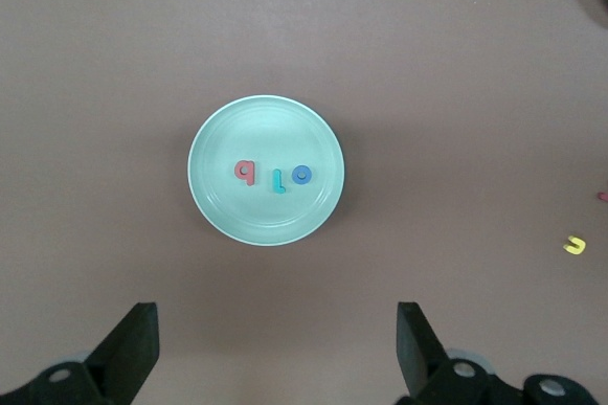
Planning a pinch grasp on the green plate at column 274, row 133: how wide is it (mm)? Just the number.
195
